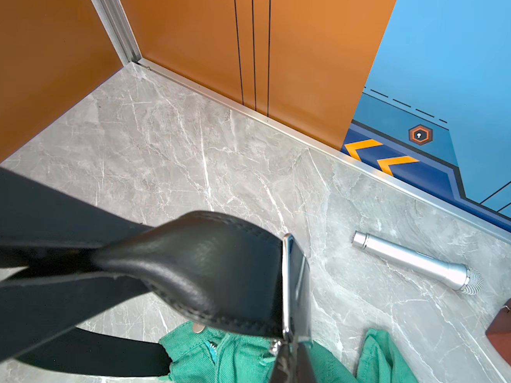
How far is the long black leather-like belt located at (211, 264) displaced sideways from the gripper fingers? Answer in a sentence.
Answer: The TCP must translate sideways to align with the long black leather-like belt located at (211, 264), by 28 millimeters to the left.
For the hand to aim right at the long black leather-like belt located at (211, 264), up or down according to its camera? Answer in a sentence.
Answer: In the wrist camera frame, the gripper points at the long black leather-like belt located at (211, 264) by going up.
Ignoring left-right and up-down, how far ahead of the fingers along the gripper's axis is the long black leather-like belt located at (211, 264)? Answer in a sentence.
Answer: The fingertips would come level with the long black leather-like belt located at (211, 264) after a forward move of 7 millimeters.
